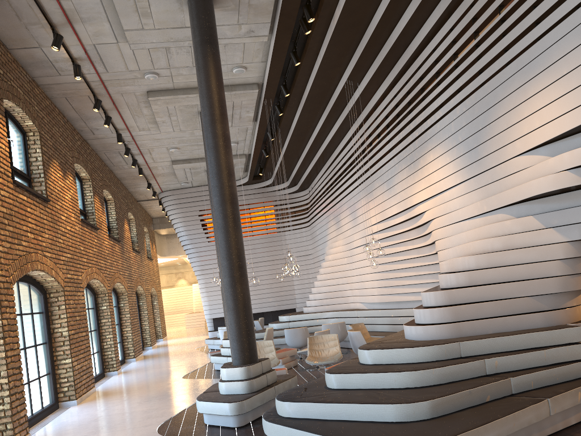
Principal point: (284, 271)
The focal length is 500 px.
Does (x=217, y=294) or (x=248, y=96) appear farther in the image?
(x=217, y=294)

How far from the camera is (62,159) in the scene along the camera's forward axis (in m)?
10.6

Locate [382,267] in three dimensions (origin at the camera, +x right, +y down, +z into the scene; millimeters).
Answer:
(2259, -116, 11530)

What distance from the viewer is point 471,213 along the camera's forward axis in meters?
6.93

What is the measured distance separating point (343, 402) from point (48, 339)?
22.2 ft

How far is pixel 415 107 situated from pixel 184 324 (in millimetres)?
30947

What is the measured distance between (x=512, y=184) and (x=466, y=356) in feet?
7.39

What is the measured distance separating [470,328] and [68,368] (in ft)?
24.4

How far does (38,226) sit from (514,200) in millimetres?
7482

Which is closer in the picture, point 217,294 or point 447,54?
point 447,54

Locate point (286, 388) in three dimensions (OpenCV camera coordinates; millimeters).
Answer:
(23, 1696, 7326)

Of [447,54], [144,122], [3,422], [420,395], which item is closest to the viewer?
[420,395]

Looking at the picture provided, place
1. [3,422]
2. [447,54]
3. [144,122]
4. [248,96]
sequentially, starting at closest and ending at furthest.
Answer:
[3,422] < [447,54] < [248,96] < [144,122]

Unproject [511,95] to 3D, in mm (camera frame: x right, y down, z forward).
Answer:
(2631, -2046, 5802)

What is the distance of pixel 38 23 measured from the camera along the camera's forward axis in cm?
758

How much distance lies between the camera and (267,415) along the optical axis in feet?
17.5

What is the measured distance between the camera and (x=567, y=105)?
4950 millimetres

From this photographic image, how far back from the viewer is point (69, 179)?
10.9 m

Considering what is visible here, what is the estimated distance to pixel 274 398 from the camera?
7154 mm

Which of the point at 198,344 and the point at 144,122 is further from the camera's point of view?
the point at 198,344

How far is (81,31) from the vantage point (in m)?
7.93

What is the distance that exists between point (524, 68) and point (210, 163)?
13.4 ft

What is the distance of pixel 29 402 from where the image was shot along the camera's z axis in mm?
8227
